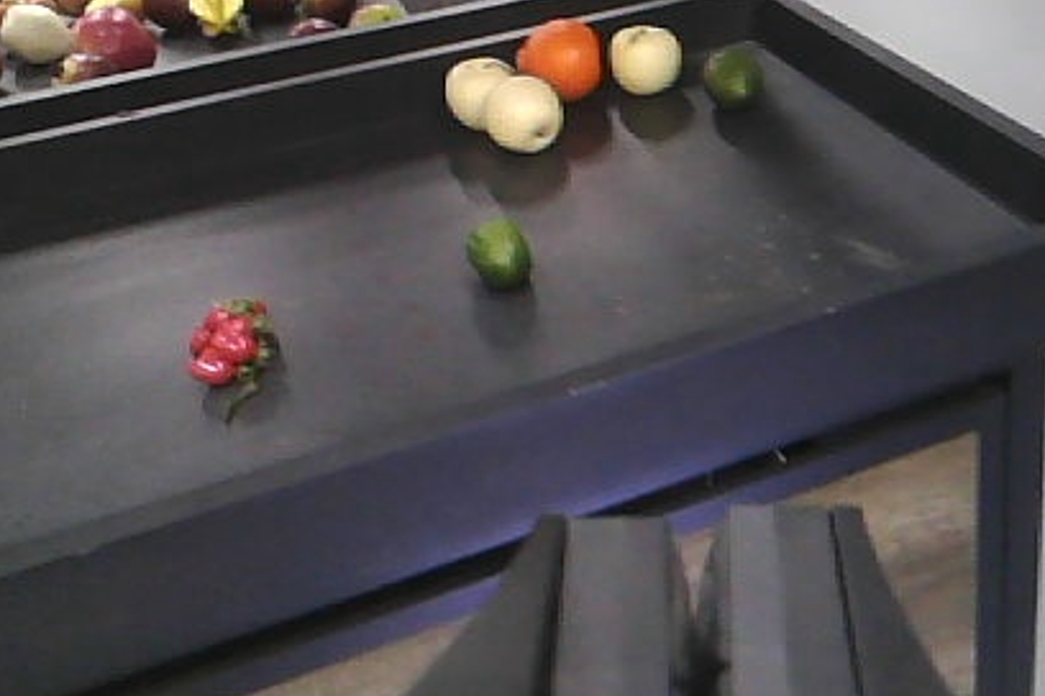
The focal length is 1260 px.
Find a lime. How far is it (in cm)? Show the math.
Position in the image: (500, 252)
Endpoints: (484, 221), (518, 290)
Apparent span = √((518 - 484)² + (290 - 221)²) = 77 px
Physical span ≈ 6.5 cm
Distance = focal length × physical span / apparent span = 1260 × 6.5 / 77 = 106.4 cm
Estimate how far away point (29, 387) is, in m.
1.005
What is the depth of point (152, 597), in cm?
76.7
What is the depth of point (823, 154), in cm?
124.1
